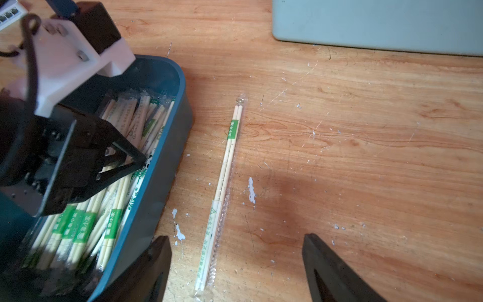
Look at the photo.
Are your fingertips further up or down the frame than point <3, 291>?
Up.

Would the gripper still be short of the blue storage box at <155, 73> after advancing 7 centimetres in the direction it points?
Yes.

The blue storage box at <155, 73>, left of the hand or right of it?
Left.

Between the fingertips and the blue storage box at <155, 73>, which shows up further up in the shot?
The blue storage box at <155, 73>.

